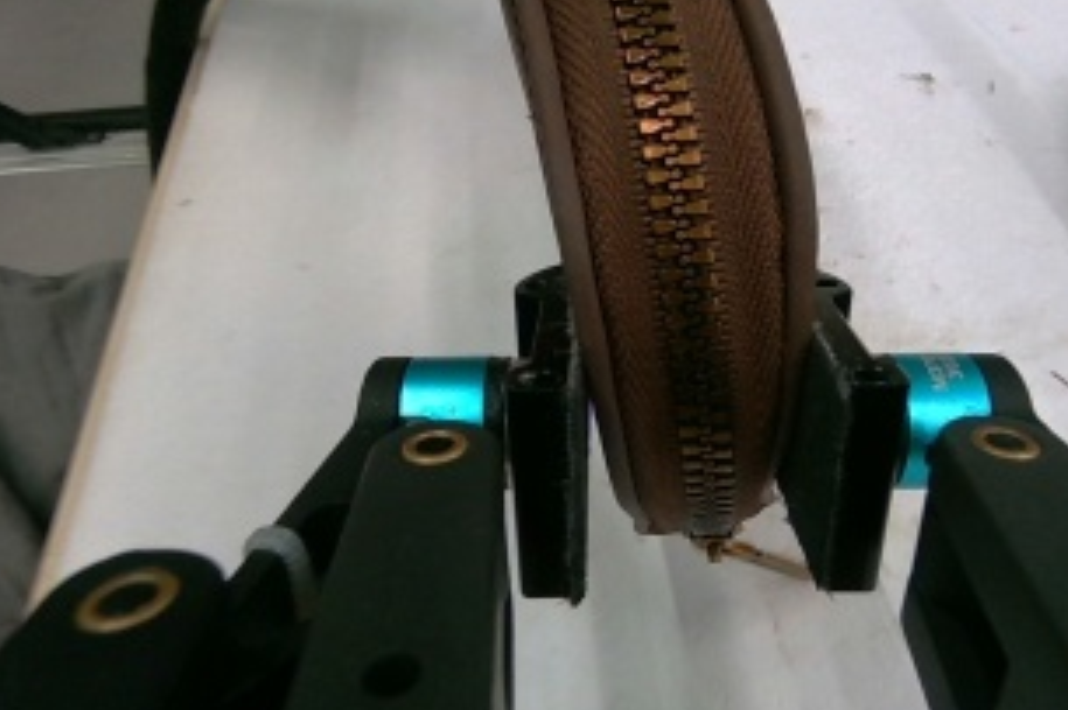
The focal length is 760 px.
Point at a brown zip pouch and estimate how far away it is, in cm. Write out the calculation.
Location: (660, 89)
Opposite edges: (563, 255), (809, 200)
Size in the image = √((809 - 563)² + (255 - 200)²) = 252 px
Actual size ≈ 2.9 cm
Distance = focal length · actual size / size in the image = 760 · 2.9 / 252 = 8.7 cm
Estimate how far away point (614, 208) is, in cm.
8.4
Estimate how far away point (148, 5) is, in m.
1.694
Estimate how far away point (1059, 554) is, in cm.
6.1
